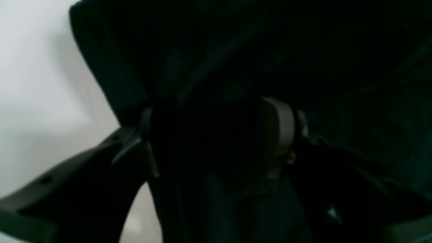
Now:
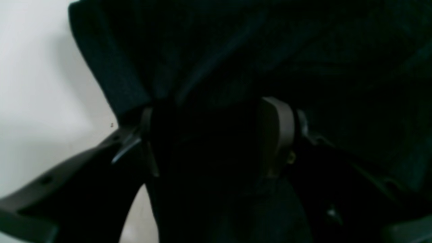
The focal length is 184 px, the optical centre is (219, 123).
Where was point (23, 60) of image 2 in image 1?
[52, 9]
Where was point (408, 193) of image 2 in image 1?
on the gripper
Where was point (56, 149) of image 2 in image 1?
[77, 103]
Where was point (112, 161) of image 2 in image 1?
on the gripper
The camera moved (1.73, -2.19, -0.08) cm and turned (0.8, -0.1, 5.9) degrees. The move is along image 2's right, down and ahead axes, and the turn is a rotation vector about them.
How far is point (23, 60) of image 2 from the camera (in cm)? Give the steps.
Same point in image 1: (52, 9)
Lens distortion: too large to triangulate
Estimated depth ≈ 13.9 cm
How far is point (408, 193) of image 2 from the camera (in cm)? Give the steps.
Same point in image 1: it moves with the camera, so can't triangulate
Estimated depth ≈ 5.2 cm
